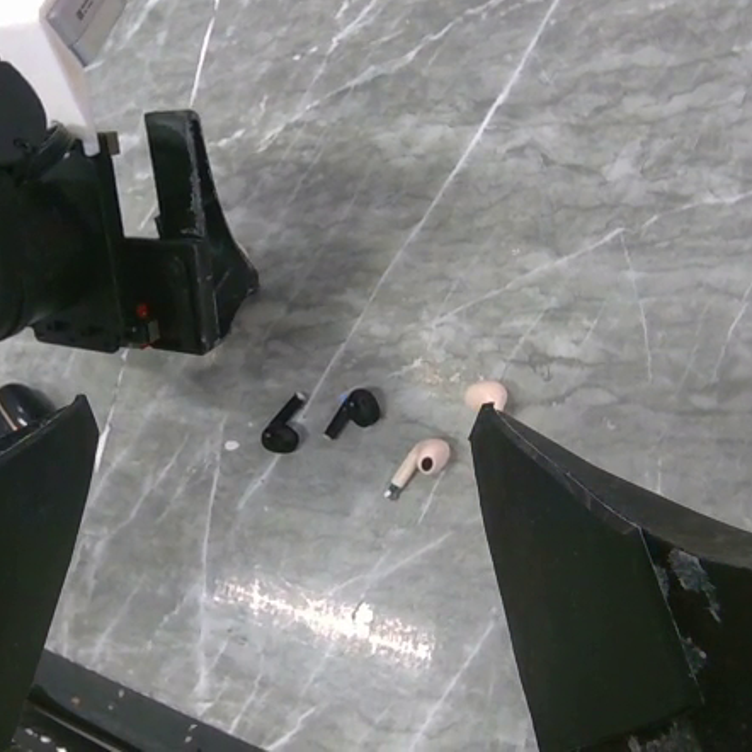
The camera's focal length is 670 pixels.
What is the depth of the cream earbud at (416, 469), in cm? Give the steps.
Real span: about 3.6 cm
Endpoints: (389, 497), (444, 442)
Apparent span = sqrt((444 - 389)^2 + (497 - 442)^2) = 78 px
Distance from the camera = focal length * real span / apparent span = 670 * 3.6 / 78 = 30.9 cm
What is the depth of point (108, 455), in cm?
38.3
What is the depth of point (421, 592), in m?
0.296
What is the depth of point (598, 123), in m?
0.310
